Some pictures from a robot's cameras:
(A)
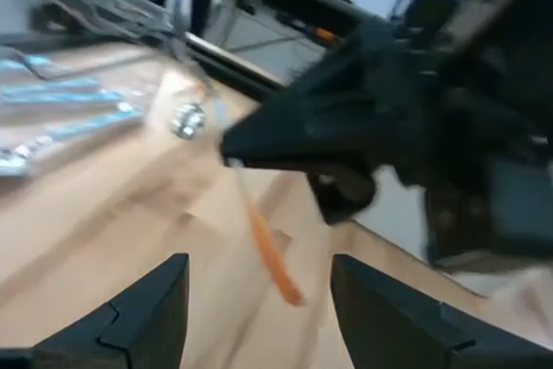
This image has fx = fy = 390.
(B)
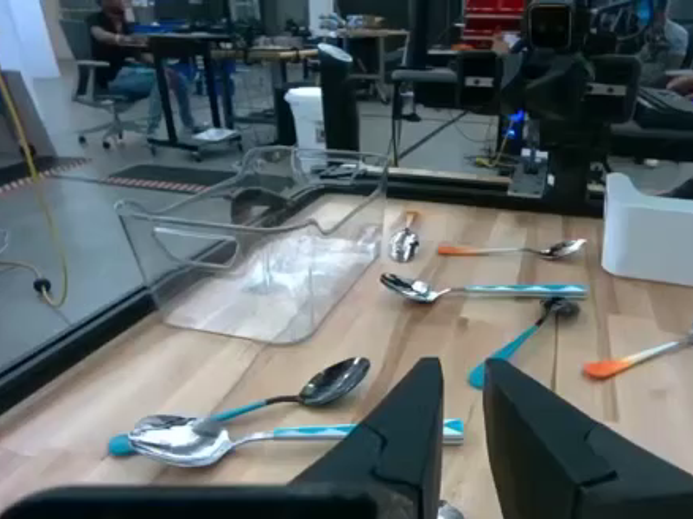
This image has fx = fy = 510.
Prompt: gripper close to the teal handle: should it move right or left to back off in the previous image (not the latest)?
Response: right

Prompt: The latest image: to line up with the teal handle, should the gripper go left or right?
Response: right

